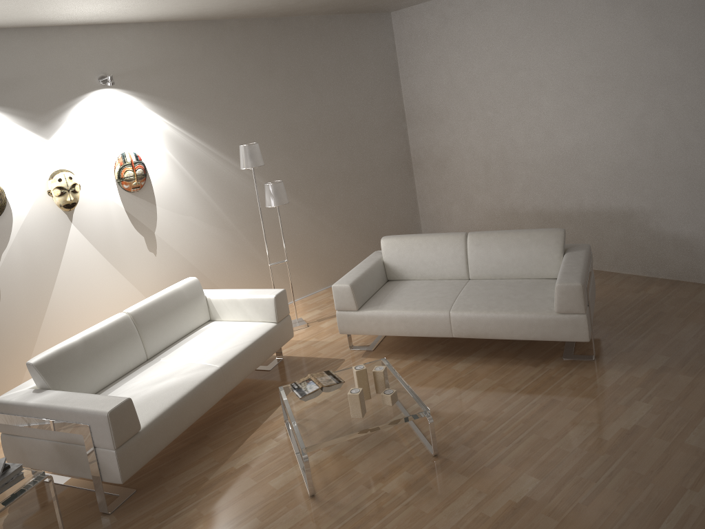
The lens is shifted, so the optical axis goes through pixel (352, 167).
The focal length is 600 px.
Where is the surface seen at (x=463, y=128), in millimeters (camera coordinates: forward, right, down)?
(6452, 1190, -423)

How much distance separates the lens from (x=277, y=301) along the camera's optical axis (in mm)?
4441

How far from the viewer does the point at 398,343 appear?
184 inches

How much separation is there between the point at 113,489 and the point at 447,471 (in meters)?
1.83

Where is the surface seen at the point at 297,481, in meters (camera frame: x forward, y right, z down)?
(3.15, -0.29, 1.64)

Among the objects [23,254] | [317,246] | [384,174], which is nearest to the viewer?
[23,254]

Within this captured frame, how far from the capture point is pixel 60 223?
4.63m

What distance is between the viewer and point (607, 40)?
5.11 meters

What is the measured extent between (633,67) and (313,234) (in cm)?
334

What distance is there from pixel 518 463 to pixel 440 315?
4.12 feet

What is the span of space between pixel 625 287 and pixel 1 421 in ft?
15.1

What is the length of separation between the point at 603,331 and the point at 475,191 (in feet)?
7.89

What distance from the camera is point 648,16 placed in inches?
190

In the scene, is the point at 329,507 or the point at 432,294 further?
the point at 432,294

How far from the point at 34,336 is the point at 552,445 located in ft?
12.1

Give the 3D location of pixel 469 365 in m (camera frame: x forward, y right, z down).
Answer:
(4.13, 0.80, 1.35)

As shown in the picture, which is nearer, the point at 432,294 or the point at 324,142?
the point at 432,294

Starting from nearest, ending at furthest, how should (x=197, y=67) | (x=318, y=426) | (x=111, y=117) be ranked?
(x=318, y=426), (x=111, y=117), (x=197, y=67)

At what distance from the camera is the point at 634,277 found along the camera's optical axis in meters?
5.28

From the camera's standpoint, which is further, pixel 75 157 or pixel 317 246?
pixel 317 246

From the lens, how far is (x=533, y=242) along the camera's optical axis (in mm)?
4473

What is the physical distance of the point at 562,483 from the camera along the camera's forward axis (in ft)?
9.30

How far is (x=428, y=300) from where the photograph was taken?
14.3ft
